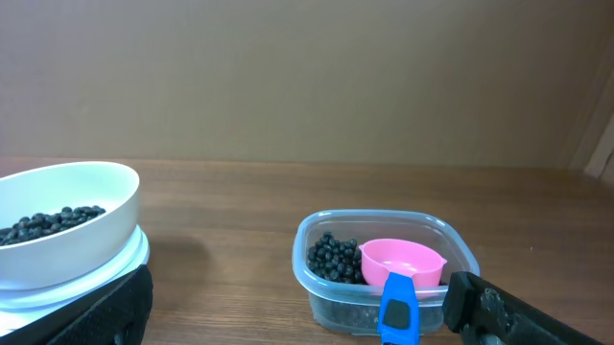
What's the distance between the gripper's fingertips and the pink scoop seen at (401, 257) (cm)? 25.3 cm
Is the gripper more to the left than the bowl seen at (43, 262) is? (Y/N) N
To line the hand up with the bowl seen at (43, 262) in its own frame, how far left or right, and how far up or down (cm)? 21.5 cm to the left and 10.1 cm down
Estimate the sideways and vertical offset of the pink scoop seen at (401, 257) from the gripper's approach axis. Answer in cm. 9.9 cm to the right and 14.2 cm down
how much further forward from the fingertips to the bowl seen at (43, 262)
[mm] 126 mm
